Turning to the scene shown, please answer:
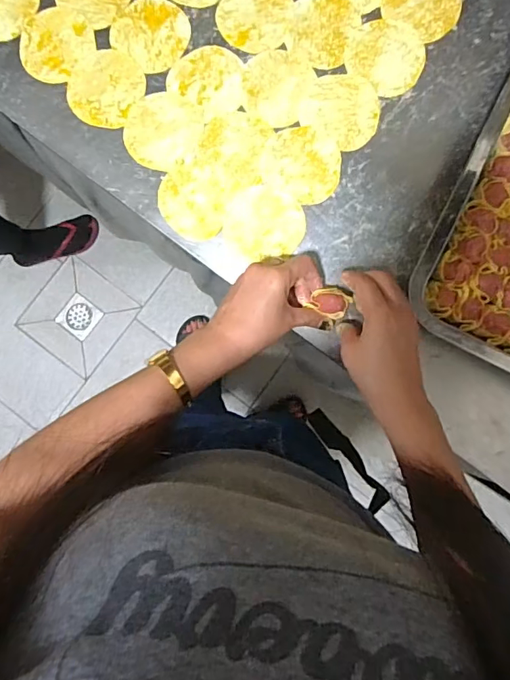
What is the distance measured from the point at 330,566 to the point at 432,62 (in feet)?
1.672

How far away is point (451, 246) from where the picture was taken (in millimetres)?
470

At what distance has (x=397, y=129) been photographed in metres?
0.494

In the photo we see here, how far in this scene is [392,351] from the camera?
1.318 ft

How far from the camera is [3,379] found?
1.292m

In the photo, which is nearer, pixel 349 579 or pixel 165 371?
pixel 349 579

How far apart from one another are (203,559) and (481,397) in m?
0.406

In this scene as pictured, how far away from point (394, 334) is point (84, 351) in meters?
1.060

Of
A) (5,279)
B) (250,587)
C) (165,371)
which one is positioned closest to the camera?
(250,587)

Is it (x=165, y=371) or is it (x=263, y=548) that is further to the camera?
(x=165, y=371)

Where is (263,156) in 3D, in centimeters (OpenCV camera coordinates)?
(0.8, -19.6, 48.9)

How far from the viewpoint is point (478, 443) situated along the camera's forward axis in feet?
1.683

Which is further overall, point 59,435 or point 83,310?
point 83,310

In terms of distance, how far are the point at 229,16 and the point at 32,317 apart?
1.017m

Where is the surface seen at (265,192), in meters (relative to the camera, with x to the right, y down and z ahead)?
(0.010, -0.156, 0.490)

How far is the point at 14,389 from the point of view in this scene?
128.8 cm

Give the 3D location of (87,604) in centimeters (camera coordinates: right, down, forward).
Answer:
(-5.8, 8.8, 17.3)

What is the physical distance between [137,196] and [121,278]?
0.833m

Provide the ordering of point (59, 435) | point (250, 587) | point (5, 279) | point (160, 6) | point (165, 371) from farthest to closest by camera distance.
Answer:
point (5, 279) > point (160, 6) > point (165, 371) > point (59, 435) > point (250, 587)

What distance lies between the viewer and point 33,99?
1.567 feet

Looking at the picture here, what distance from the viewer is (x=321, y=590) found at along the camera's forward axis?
0.641 ft

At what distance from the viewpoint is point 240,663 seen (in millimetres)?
167

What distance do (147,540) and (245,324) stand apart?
249 mm
